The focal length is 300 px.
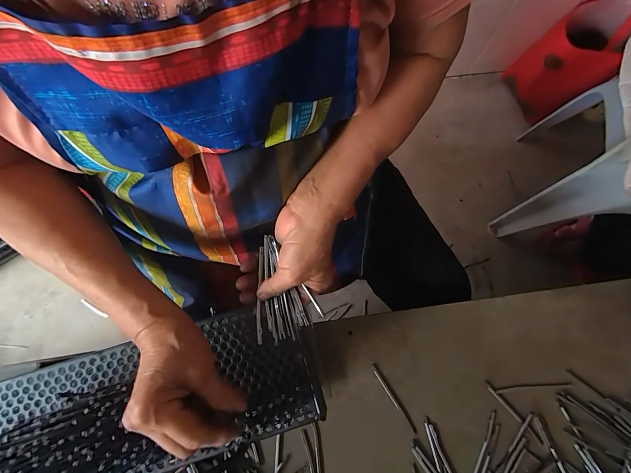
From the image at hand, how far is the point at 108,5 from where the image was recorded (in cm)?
14.1

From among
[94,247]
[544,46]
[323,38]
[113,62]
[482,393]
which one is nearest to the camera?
[113,62]

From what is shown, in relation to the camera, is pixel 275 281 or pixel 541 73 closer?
pixel 275 281

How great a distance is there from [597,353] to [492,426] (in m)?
0.184

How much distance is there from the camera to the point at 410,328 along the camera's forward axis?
43.3 cm

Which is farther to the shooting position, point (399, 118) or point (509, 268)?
point (509, 268)

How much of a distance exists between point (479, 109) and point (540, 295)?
850mm

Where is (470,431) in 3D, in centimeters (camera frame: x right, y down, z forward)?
(21.6, 27.1, 41.6)

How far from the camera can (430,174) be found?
1.092m

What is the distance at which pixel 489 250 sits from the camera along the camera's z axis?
3.167ft

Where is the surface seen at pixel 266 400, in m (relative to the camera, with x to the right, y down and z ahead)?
(-0.056, 0.184, 0.337)

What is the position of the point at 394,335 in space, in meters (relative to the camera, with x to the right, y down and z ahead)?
(0.115, 0.144, 0.434)

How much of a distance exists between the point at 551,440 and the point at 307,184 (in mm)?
486

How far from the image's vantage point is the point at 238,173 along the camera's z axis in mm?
264

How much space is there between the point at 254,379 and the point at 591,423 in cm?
46.8

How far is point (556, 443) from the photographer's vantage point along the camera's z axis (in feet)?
1.351

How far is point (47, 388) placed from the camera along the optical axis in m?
0.340

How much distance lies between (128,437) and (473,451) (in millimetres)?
430

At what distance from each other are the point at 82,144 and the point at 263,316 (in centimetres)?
22.0

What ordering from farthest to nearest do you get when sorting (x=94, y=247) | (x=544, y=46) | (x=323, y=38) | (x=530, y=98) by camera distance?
(x=530, y=98)
(x=544, y=46)
(x=94, y=247)
(x=323, y=38)

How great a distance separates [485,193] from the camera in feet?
3.309

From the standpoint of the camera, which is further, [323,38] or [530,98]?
[530,98]

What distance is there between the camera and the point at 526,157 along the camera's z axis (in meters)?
1.000
